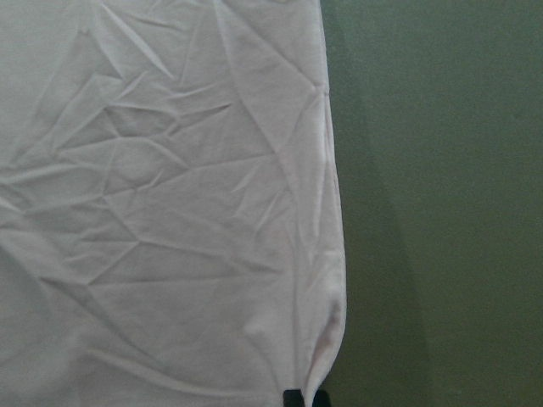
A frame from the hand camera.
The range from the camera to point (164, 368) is 17.7cm.
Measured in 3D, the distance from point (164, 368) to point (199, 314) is 2.9cm.
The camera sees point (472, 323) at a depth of 17.2cm.
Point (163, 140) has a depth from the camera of 18.8cm.
